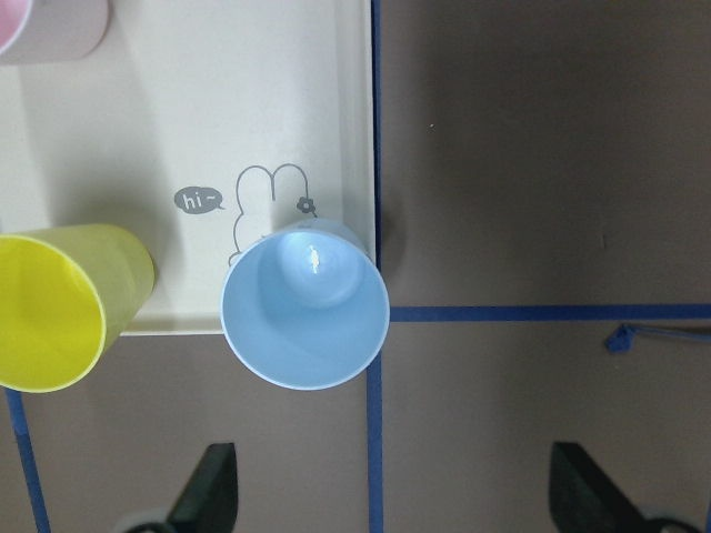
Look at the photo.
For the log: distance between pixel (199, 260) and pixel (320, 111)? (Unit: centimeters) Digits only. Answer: 11.5
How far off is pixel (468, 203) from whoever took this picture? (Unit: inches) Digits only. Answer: 11.9
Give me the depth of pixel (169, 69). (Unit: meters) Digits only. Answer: 0.282
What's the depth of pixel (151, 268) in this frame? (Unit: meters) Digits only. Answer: 0.305
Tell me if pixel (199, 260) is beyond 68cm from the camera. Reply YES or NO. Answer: NO
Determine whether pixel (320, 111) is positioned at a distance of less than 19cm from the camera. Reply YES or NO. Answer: NO
